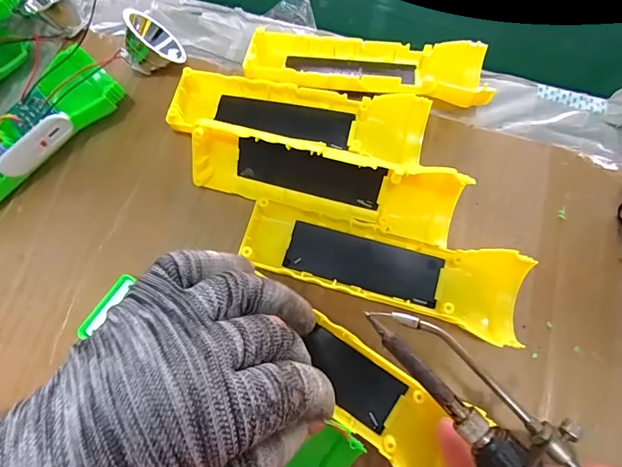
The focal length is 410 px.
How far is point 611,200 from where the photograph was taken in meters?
0.269

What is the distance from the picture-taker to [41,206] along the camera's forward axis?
261 millimetres

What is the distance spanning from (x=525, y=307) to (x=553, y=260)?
3.7 centimetres

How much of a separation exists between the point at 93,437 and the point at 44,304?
6.03 inches

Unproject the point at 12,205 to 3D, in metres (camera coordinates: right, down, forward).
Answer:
(-0.190, -0.018, 0.260)

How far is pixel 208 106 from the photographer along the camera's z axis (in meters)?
0.281

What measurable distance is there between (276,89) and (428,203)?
0.123 m

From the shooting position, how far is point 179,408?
0.424ft

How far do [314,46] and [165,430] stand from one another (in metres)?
0.262

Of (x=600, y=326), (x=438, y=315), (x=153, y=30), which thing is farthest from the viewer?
(x=153, y=30)

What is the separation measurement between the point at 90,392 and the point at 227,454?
0.050 meters

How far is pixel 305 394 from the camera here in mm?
160

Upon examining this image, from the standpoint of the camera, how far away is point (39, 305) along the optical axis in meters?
0.247

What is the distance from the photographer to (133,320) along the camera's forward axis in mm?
159

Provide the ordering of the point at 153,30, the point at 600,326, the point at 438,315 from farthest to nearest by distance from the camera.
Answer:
the point at 153,30 → the point at 600,326 → the point at 438,315

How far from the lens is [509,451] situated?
159 mm

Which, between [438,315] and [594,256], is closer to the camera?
[438,315]

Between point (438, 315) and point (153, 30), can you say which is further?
point (153, 30)

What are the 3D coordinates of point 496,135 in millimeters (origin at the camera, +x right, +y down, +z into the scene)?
(128, -67, 281)

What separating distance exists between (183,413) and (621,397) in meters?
0.247

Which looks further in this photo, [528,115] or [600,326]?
[528,115]

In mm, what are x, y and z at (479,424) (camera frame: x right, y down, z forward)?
(68, 77, 166)

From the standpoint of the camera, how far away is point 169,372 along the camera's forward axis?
13.6cm
